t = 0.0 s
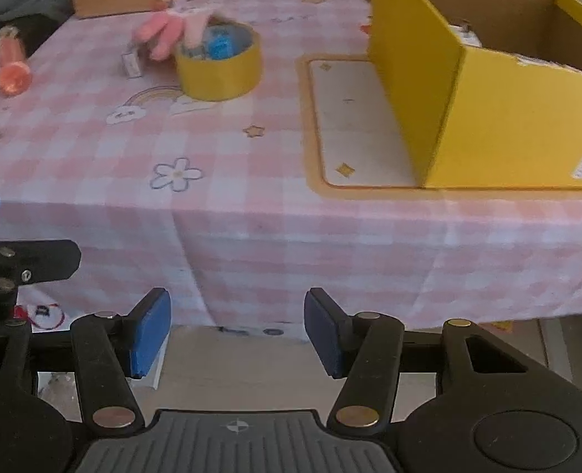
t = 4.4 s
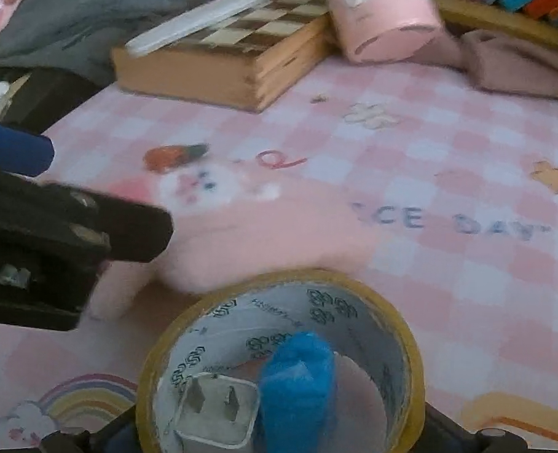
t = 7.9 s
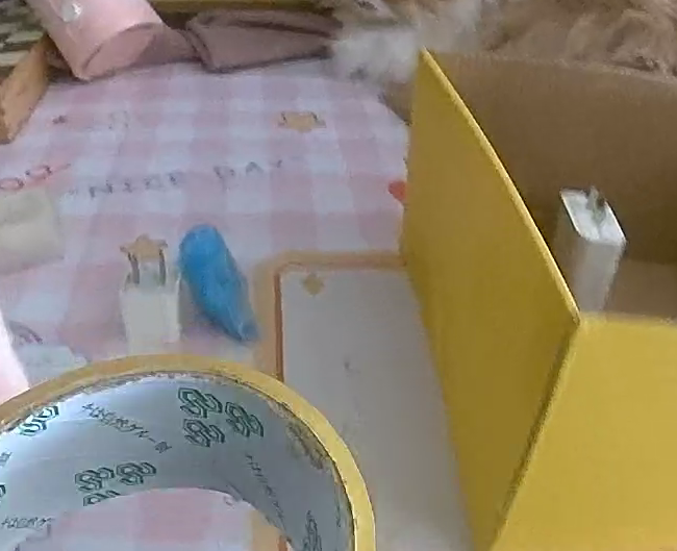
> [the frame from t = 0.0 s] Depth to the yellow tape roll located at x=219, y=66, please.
About 33.4 centimetres
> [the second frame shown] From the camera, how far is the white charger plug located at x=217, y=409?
About 12.8 centimetres
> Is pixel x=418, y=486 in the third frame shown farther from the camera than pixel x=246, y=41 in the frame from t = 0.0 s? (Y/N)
N
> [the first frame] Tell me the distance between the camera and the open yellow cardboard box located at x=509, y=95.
About 23.0 centimetres
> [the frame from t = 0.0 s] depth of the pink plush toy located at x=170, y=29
About 35.6 centimetres
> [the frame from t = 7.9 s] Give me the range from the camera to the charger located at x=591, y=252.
About 37.7 centimetres
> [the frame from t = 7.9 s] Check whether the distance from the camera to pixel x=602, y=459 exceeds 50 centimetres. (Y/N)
N
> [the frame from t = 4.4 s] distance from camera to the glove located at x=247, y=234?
About 16.8 centimetres
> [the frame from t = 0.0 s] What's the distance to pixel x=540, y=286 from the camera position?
About 35.5 centimetres
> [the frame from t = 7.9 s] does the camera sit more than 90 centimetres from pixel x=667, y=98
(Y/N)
N
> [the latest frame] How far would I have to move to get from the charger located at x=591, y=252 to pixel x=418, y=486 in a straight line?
About 15.3 centimetres
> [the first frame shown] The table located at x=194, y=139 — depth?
About 32.6 centimetres
